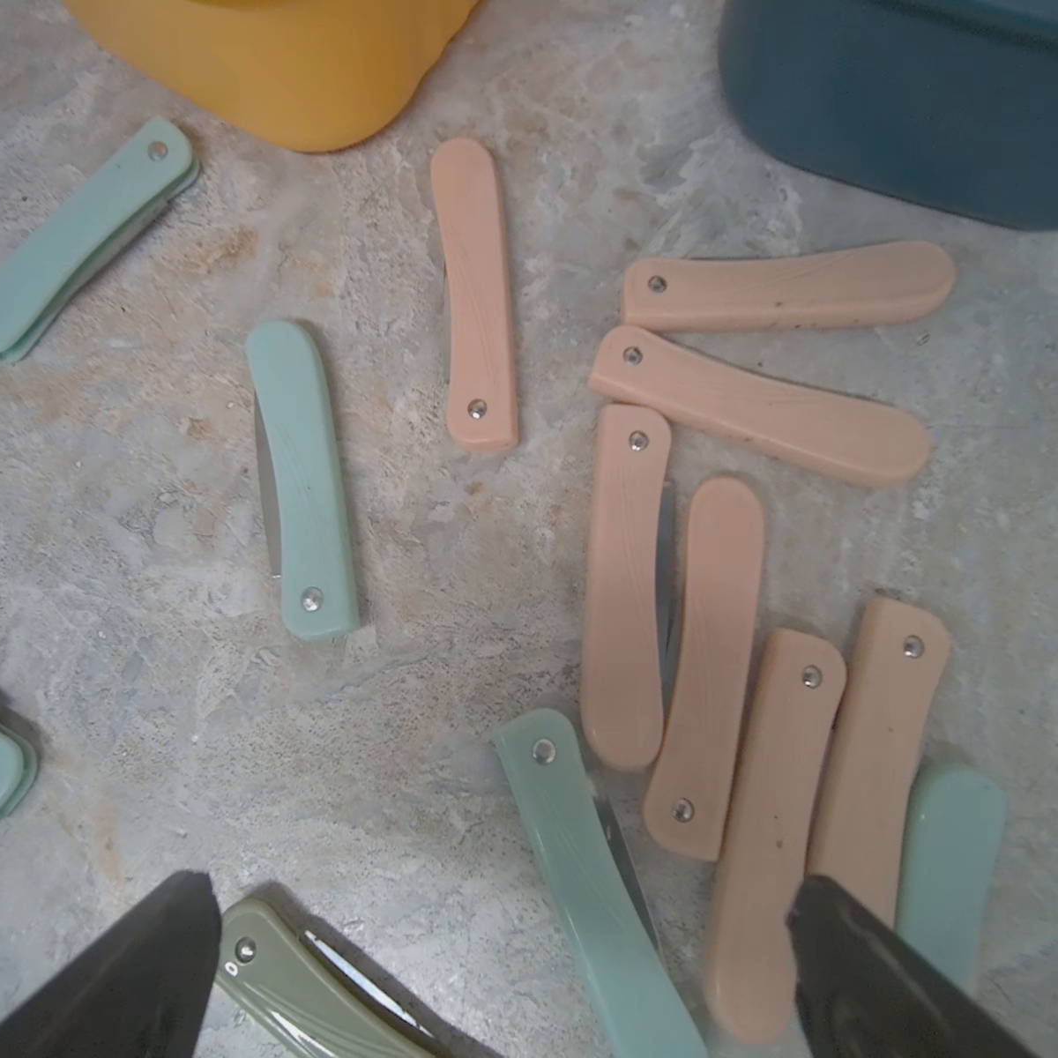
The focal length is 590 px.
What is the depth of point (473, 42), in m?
0.219
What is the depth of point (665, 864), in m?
0.168
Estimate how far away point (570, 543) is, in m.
0.186
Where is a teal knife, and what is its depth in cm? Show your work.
Location: (113, 207)
Endpoints: (51, 214), (103, 265)
Size in the image = √((103 − 51)² + (265 − 214)²) = 73 px
Physical size ≈ 2.4 cm
Distance = focal length × physical size ÷ size in the image = 590 × 2.4 ÷ 73 = 19.4 cm
